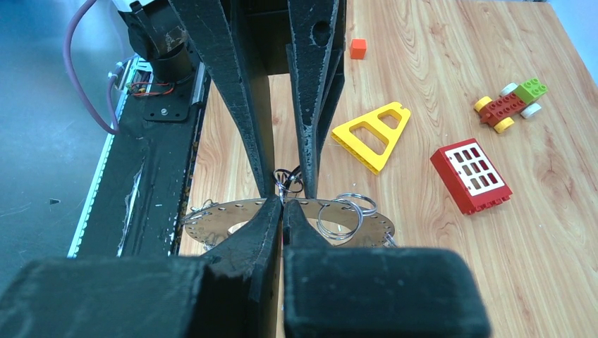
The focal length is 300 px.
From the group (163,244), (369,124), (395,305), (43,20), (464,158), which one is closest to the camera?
(395,305)

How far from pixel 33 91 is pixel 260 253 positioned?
61.6 cm

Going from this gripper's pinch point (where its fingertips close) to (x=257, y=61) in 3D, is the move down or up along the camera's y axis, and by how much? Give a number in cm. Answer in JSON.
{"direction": "up", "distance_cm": 7.1}

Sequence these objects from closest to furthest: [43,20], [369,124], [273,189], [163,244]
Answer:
1. [273,189]
2. [163,244]
3. [369,124]
4. [43,20]

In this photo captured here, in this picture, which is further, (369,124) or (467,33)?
(467,33)

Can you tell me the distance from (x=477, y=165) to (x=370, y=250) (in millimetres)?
470

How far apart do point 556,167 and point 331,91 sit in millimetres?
496

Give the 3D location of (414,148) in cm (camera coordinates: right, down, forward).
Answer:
(18.8, -2.9, 47.9)

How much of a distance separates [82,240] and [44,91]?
28.4 centimetres

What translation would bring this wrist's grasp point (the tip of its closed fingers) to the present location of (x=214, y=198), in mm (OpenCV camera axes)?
(-109, 27, 279)

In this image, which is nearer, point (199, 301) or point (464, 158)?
point (199, 301)

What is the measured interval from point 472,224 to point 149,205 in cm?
45.4

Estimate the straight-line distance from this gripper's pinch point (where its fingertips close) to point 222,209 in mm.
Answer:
40

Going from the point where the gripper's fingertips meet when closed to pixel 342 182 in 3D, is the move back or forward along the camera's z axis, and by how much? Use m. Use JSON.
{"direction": "forward", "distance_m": 0.298}

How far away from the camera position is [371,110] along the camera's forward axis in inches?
20.07

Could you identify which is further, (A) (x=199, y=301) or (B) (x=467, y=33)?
(B) (x=467, y=33)

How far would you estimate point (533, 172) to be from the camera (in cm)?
46.7

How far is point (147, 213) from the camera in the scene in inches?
16.30

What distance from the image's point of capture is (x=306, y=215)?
15.5 centimetres

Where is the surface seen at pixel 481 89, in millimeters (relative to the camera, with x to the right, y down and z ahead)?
(336, -142, 542)

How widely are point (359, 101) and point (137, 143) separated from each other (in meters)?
0.36

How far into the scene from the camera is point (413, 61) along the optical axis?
22.33 inches

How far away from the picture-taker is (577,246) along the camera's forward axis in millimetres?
417

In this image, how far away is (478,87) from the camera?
54.3 cm

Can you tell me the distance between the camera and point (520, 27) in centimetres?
62.5

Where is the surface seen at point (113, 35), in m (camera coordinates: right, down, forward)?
(-0.344, -0.249, 0.565)

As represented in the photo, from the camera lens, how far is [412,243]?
0.41 metres
